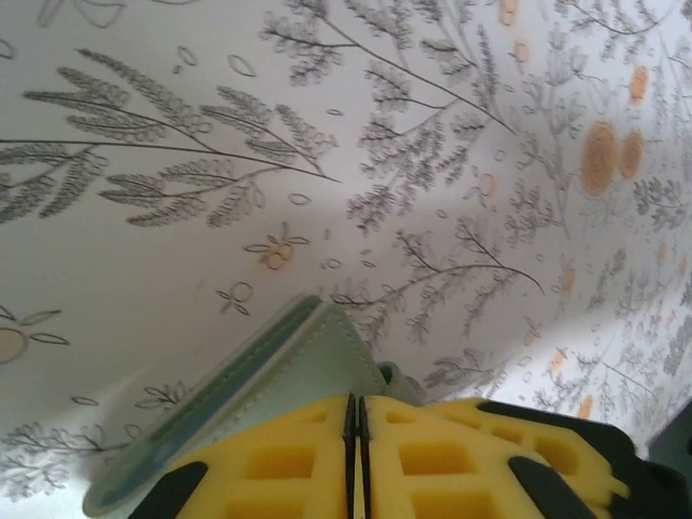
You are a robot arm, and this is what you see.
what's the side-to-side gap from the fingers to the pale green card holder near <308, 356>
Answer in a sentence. The left-right offset of the pale green card holder near <308, 356> with respect to the end effector is 1.3 centimeters left.
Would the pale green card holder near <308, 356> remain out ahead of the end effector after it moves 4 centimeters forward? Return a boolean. false
